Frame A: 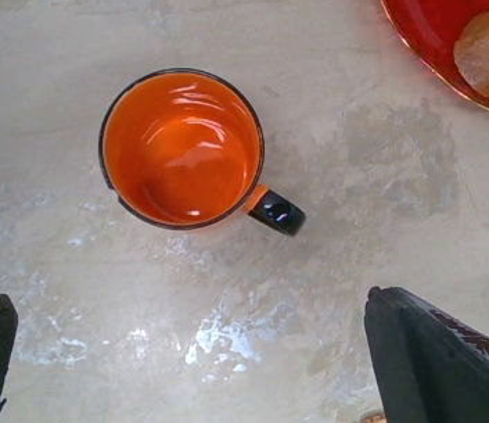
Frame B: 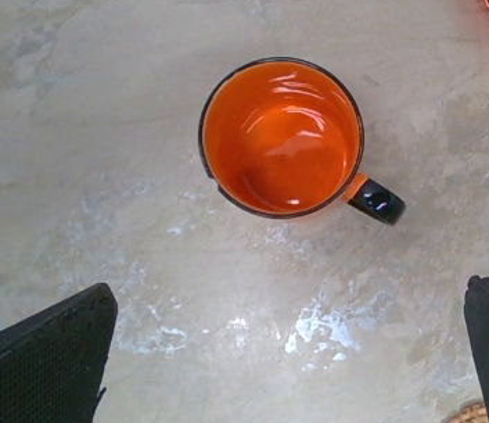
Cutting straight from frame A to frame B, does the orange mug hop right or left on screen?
right
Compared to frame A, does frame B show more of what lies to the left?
yes
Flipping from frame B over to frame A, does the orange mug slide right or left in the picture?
left
